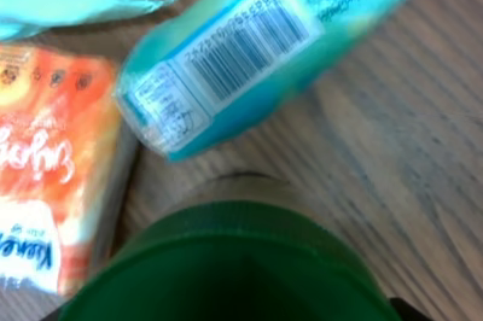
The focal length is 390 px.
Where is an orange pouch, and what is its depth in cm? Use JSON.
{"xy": [42, 121], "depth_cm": 12.0}
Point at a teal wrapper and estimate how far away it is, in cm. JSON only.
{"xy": [236, 54], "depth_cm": 9.1}
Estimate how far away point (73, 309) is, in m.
0.062
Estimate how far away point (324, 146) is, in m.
0.141
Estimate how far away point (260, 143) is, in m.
0.143
